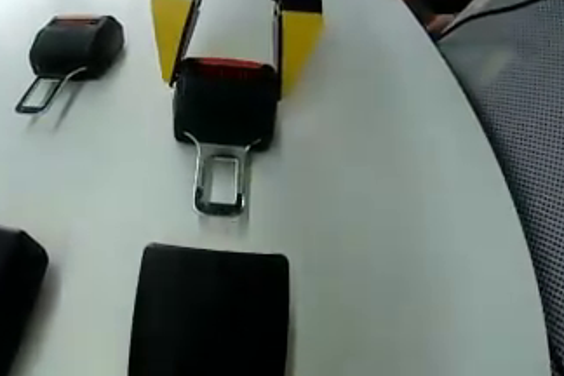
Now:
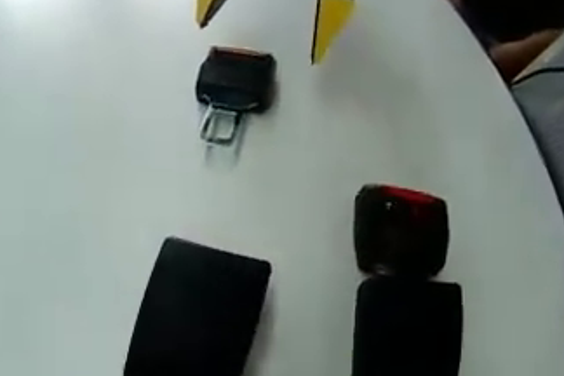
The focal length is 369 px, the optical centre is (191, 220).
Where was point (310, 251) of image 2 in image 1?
[108, 225]
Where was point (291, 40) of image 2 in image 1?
hidden
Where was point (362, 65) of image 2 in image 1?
[234, 24]
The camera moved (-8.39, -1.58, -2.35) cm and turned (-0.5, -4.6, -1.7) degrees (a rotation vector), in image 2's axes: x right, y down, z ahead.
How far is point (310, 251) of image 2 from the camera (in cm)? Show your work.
In image 1: (108, 225)
Lens distortion: small
Corrected for the turn = (108, 225) rotated by (0.5, 4.6, 1.7) degrees = (139, 220)
Disparity in x = 139 - 310 = -171 px
Pixels from centre = 139 - 191 = -52 px
Depth = (focal length * move right - pixels from centre * move ahead) / disparity = (369 * (-8.39) - (-52) * (-2.35)) / (-171) = (-3095.91 - 122.2) / (-171) = -3218.11 / (-171) = 18.8 cm
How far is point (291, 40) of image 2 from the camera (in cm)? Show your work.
In image 1: hidden, so can't triangulate
Estimated depth ~ 27.2 cm
